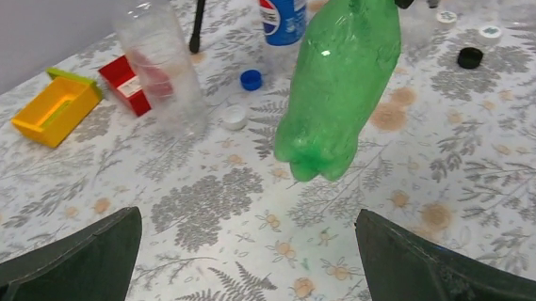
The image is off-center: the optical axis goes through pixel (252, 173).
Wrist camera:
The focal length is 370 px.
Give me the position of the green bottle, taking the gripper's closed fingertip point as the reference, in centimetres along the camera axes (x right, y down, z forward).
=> (5.9, -9.3, 6.7)
